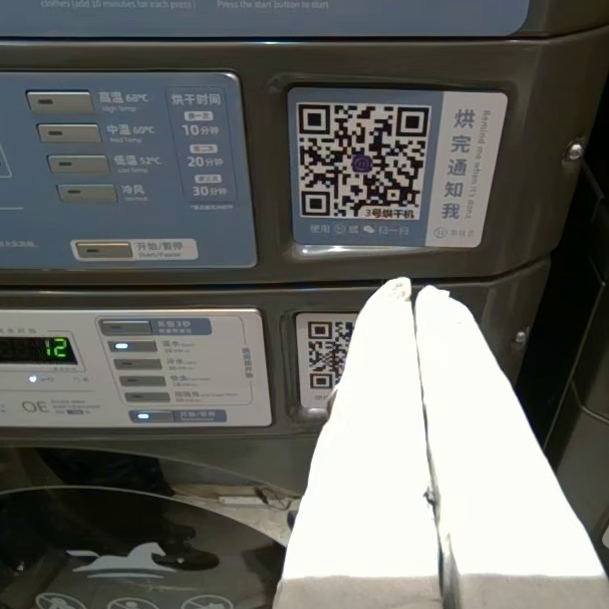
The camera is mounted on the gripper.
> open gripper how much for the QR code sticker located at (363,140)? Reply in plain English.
Measured across, the QR code sticker located at (363,140) comes to 6.2 centimetres.
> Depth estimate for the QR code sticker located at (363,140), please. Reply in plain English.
The QR code sticker located at (363,140) appears at a camera distance of 30.7 centimetres.
